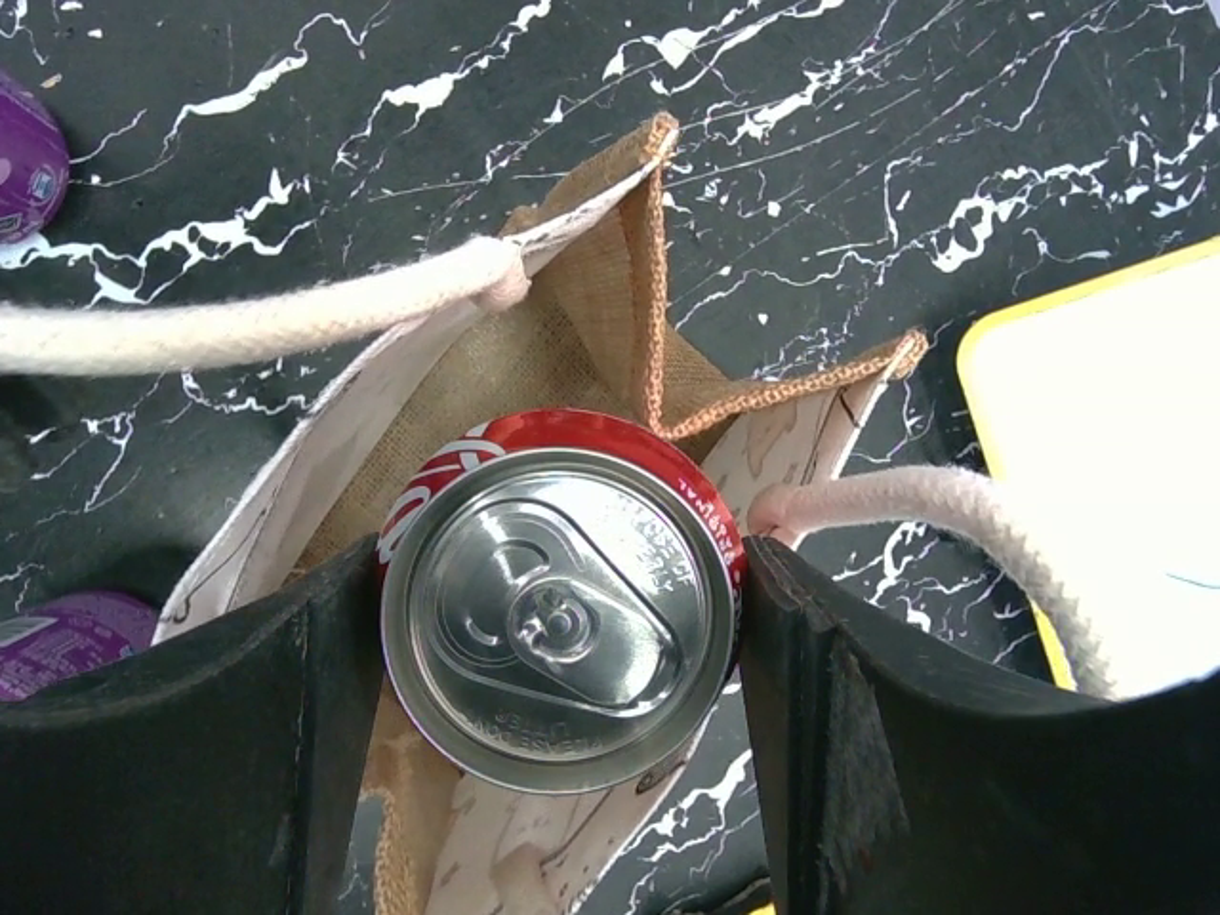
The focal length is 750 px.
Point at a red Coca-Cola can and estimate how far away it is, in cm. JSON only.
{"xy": [561, 553], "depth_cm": 11.3}
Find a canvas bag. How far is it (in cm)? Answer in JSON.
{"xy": [450, 389], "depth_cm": 30.6}
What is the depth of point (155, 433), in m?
0.288
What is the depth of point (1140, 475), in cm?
31.2
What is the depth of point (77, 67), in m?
0.275
